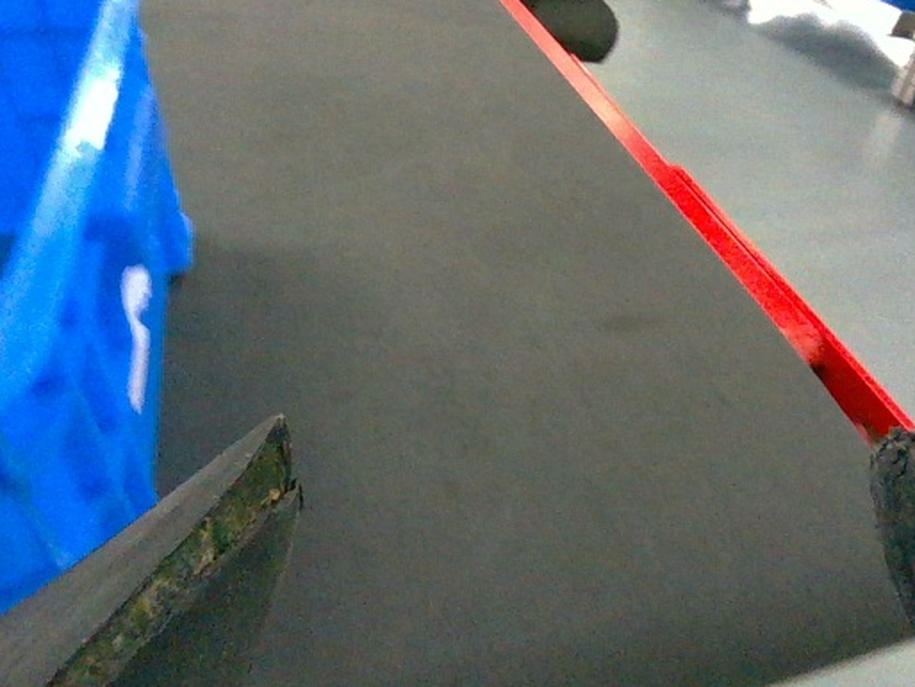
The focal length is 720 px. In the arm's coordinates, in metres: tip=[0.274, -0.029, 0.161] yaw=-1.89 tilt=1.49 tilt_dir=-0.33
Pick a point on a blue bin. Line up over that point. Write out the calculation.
Blue bin: pixel (61, 222)
Where the gripper would land: below the picture
Gap right in the picture ~ -0.152 m
Gap up in the picture ~ 0.122 m
Picture right, in the arm's axes = (cos(yaw), sin(yaw)) = (cos(-1.89), sin(-1.89)) = (-0.314, -0.949)
Picture up, in the arm's axes = (-sin(yaw), cos(yaw)) = (0.949, -0.314)
Move = gap right * picture right + gap up * picture up = -0.152 * (-0.314, -0.949) + 0.122 * (0.949, -0.314) = (0.164, 0.106) m
Goal = tip + move = (0.274, -0.029) + (0.164, 0.106) = (0.438, 0.077) m
Distance to move = sqrt(0.164**2 + 0.106**2) = 0.195 m
Lined up to begin with (within 0.02 m)? 0.195 >= 0.02, so no
